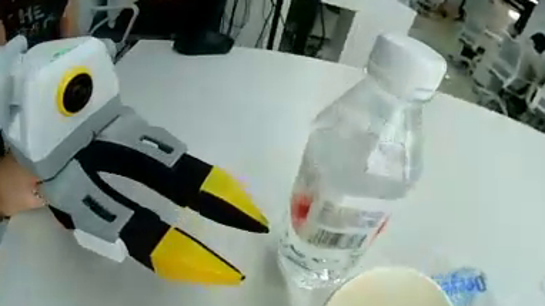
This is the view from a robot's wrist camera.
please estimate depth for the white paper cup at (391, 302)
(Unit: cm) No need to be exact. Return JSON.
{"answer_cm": 14}
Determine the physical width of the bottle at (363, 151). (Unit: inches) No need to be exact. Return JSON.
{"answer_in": 2}
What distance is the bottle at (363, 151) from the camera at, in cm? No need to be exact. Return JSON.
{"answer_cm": 13}
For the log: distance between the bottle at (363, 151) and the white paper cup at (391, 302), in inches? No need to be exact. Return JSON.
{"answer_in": 3}
